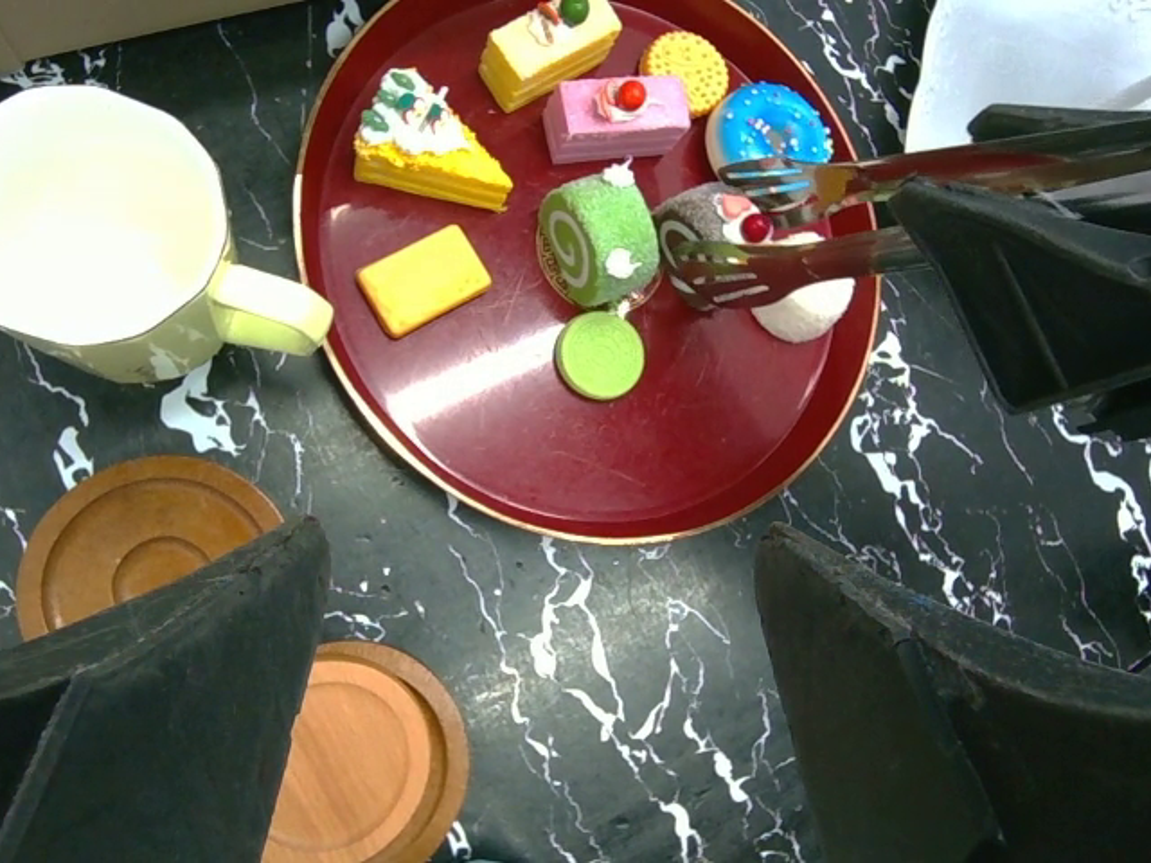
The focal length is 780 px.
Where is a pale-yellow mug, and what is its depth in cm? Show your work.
Pixel: (74, 198)
Edges: (15, 335), (219, 173)
Apparent size = sqrt((219 - 15)**2 + (335 - 173)**2) = 260 px
Physical size ~ 7.8 cm
Distance = focal length * physical size / apparent size = 780 * 7.8 / 260 = 23.4 cm
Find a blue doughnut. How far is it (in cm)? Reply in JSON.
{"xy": [763, 106], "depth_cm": 40.4}
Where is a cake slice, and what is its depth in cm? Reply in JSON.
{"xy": [419, 153], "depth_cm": 34.6}
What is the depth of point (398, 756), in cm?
33.5
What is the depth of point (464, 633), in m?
0.365
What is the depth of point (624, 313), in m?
0.399
